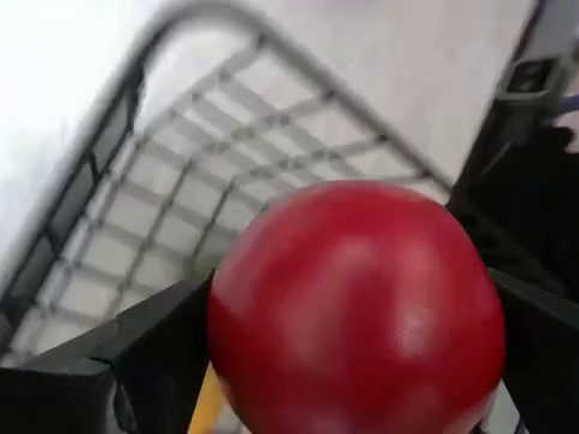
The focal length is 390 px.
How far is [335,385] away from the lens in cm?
6.8

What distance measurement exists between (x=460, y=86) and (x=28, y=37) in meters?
0.323

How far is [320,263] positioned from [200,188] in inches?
7.10

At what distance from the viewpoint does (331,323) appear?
0.069 meters

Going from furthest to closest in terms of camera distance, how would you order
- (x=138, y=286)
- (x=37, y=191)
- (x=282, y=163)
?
(x=282, y=163) > (x=138, y=286) > (x=37, y=191)

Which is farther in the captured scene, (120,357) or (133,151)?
(133,151)

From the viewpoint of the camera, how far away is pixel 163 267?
0.771 feet

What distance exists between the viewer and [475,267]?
80 mm

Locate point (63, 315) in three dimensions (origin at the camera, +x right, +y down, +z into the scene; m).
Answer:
(-0.119, 0.052, 0.211)

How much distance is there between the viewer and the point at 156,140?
224 millimetres

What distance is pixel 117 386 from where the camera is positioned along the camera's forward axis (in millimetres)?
62

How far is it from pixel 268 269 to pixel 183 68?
18.5 centimetres

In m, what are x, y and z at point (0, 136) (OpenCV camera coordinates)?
(-0.134, -0.037, 0.189)

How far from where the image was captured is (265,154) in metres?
0.260

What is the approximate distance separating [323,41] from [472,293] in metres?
0.237

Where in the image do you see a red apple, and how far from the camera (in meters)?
(357, 306), 0.069 meters

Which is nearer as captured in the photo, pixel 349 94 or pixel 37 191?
pixel 37 191

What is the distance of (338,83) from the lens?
28.1cm
